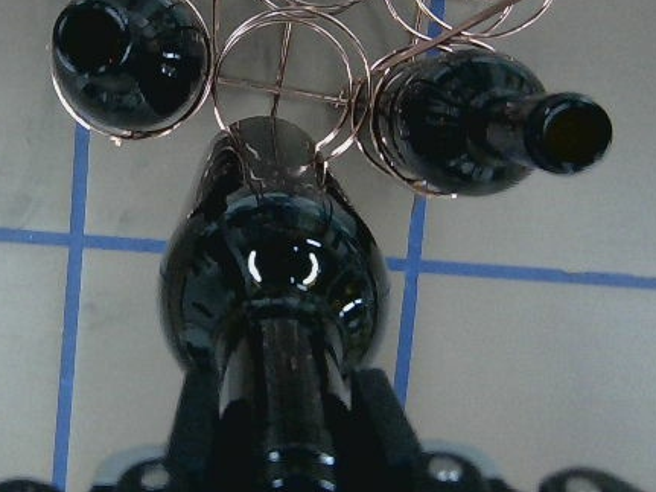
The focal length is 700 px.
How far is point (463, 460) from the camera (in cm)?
11.4
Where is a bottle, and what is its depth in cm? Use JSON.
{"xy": [464, 121], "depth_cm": 31.1}
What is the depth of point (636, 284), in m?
0.500
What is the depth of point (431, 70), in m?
0.347
